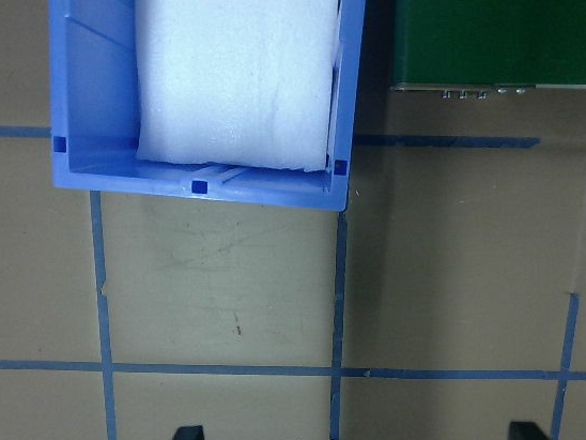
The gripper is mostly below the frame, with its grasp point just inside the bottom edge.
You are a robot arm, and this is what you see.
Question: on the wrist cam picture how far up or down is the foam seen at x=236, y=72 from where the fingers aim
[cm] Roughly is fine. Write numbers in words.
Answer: up: eighteen centimetres

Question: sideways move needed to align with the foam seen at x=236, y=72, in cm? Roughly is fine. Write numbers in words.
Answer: left: eight centimetres

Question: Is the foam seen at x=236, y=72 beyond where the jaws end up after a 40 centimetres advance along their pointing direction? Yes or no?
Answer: no

